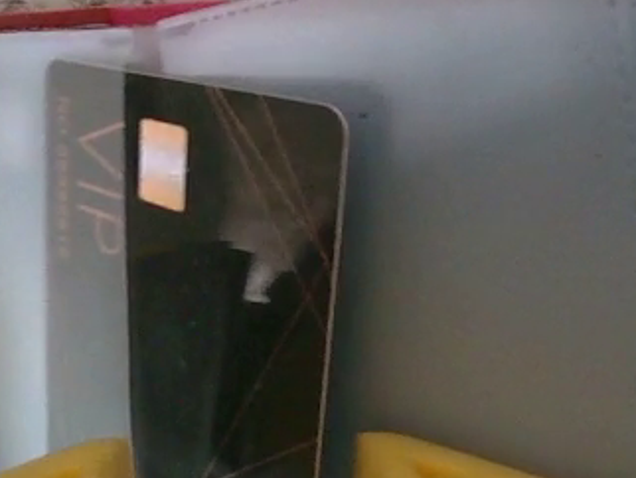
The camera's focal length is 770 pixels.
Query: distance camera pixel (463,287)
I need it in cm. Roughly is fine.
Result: Approximately 9 centimeters
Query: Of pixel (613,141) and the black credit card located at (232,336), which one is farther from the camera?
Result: The black credit card located at (232,336)
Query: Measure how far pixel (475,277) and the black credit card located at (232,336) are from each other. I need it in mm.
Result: Approximately 33 millimeters
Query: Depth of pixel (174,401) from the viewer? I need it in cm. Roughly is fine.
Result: Approximately 11 centimeters
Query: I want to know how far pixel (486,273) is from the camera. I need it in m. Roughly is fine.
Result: Approximately 0.09 meters
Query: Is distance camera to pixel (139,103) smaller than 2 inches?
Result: No
